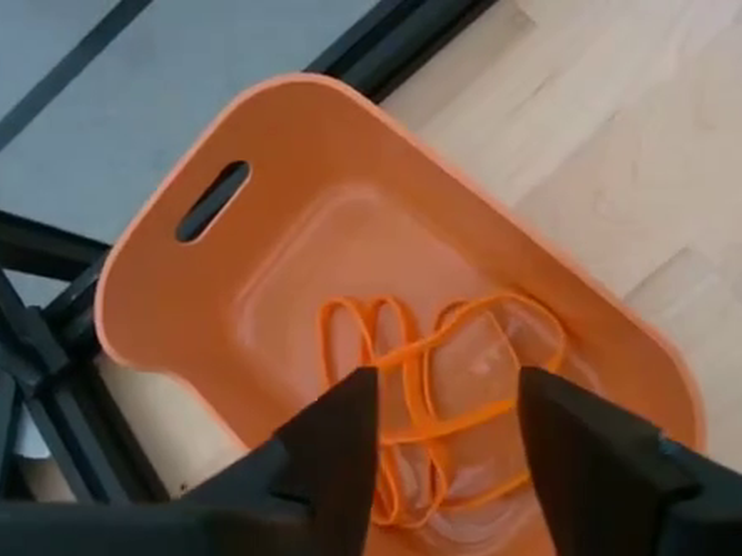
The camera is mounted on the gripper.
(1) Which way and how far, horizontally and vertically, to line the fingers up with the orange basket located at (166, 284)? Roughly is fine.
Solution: Left by 85 millimetres, up by 3 millimetres.
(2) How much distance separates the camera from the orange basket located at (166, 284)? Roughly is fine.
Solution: 171 millimetres.
